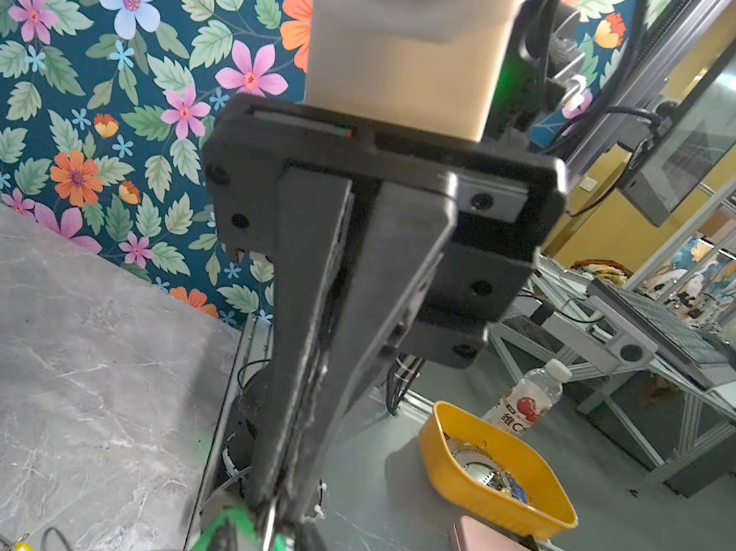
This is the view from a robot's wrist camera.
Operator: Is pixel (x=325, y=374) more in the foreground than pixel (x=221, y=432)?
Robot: Yes.
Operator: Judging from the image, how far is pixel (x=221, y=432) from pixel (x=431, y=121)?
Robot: Roughly 496 mm.
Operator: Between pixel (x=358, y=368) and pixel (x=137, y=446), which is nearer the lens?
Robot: Pixel (x=358, y=368).
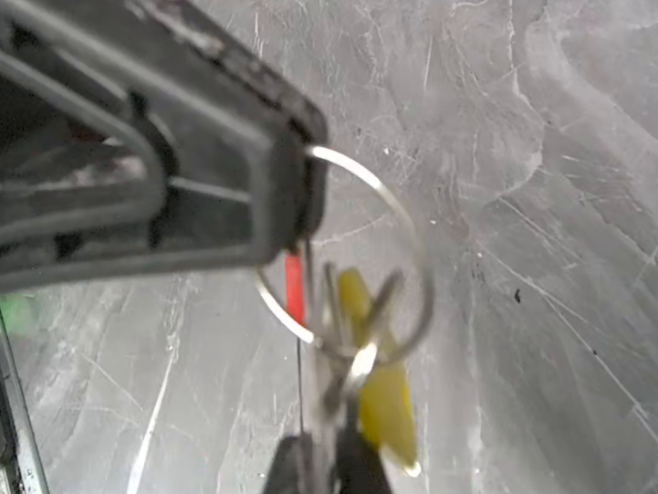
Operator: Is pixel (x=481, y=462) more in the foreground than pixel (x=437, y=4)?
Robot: Yes.
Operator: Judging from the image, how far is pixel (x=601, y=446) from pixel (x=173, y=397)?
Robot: Roughly 259 mm.
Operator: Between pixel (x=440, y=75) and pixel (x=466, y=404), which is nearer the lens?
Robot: Pixel (x=466, y=404).
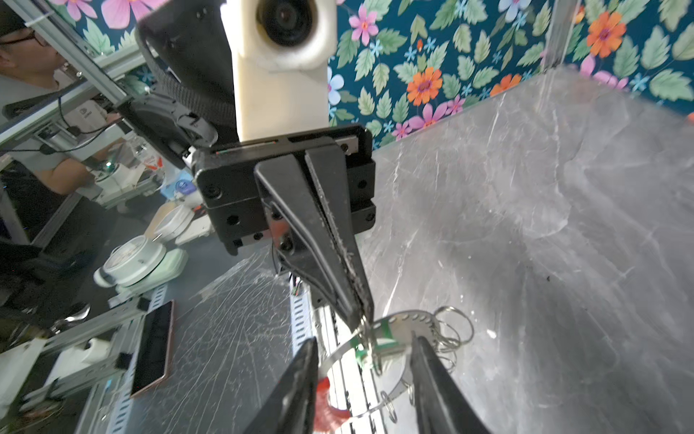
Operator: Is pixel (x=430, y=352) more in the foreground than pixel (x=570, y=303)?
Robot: Yes.
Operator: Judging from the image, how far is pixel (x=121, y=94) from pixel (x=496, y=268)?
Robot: Roughly 771 mm.
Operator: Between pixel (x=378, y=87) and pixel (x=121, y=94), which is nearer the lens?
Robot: Pixel (x=121, y=94).
